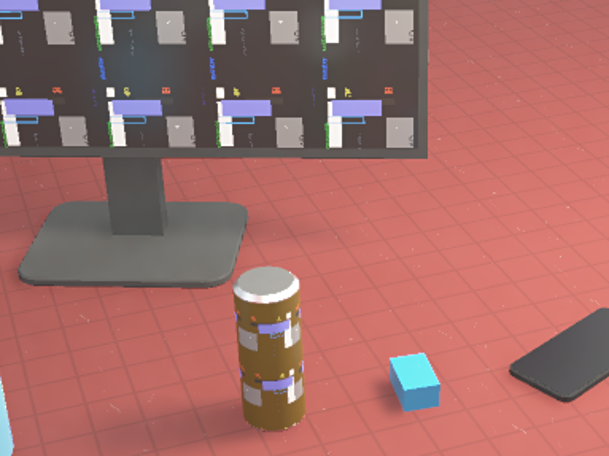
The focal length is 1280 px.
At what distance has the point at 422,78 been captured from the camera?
1.228 meters

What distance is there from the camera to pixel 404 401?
1.075 m

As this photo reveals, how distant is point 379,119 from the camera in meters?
1.252

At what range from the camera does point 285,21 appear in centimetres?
121.3

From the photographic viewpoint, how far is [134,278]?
1275 mm

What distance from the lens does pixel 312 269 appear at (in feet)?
4.254

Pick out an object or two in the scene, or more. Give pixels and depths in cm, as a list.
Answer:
- monitor (115,16): 122.7 cm
- phone (577,356): 112.6 cm
